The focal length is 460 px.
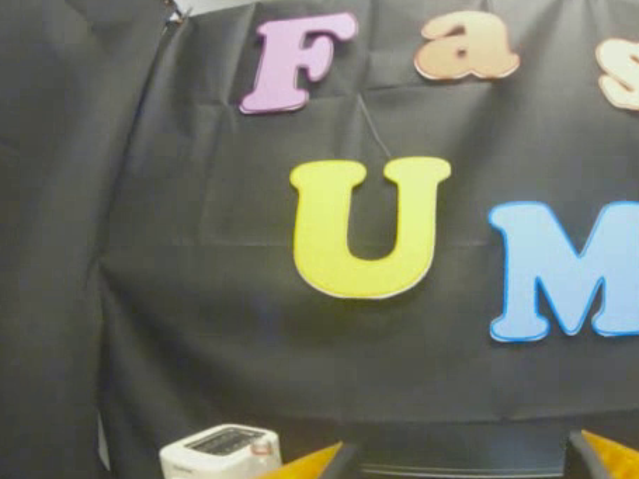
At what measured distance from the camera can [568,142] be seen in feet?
2.83

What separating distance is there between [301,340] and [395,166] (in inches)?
18.48

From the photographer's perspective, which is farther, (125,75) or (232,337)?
(125,75)

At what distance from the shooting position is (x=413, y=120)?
978 millimetres

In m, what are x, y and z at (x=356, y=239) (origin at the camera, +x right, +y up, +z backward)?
(0.077, 0.000, -0.955)

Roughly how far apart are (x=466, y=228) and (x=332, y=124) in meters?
0.42

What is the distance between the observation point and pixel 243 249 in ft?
3.33

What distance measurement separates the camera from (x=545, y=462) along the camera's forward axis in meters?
0.48

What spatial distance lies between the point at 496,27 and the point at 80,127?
108.7 centimetres

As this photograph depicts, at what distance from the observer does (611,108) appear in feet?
2.77

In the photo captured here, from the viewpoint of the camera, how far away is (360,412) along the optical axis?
34.03 inches

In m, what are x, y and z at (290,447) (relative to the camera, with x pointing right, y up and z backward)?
(-0.093, -0.510, -0.896)

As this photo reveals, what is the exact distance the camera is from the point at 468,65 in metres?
0.97

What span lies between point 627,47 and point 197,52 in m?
1.22

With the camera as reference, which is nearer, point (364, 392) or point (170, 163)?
point (364, 392)

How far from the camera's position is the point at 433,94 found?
0.98m

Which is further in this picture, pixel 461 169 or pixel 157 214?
pixel 157 214
